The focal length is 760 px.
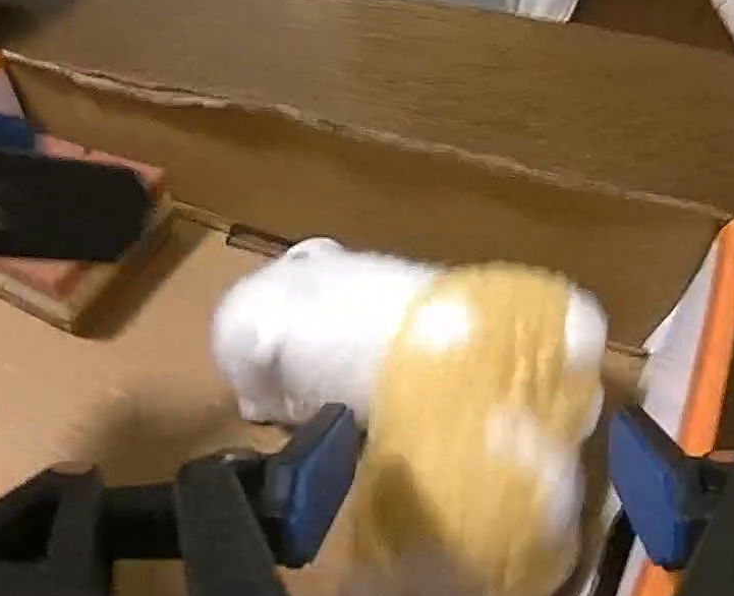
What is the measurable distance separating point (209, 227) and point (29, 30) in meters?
0.315

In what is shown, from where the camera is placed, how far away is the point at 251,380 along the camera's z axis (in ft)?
0.715

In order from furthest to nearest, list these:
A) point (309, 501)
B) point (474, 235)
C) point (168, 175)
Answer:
1. point (168, 175)
2. point (474, 235)
3. point (309, 501)

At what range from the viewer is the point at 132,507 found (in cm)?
9.6

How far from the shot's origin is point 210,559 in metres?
0.076

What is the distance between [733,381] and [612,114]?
0.557 feet

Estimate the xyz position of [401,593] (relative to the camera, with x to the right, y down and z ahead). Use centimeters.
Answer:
(0.6, 6.9, 16.7)

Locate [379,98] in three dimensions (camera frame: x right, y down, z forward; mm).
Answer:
(5, -103, 383)

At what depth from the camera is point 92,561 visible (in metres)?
0.073

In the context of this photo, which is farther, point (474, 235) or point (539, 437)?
point (474, 235)

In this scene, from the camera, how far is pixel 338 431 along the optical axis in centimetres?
12.8

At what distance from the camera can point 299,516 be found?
10.1cm

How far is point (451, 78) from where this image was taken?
391 mm

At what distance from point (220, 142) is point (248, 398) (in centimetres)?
10.5

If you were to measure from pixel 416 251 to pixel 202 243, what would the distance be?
3.87 inches

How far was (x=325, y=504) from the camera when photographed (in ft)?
0.373

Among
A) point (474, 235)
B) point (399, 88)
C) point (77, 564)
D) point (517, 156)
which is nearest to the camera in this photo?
point (77, 564)

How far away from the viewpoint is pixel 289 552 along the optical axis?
0.326ft

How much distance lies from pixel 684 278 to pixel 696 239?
0.016 metres

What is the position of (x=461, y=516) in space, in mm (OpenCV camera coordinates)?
(20, 49, 164)

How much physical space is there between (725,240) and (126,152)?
239 mm

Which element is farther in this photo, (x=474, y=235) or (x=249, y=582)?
(x=474, y=235)

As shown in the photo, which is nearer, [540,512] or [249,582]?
[249,582]
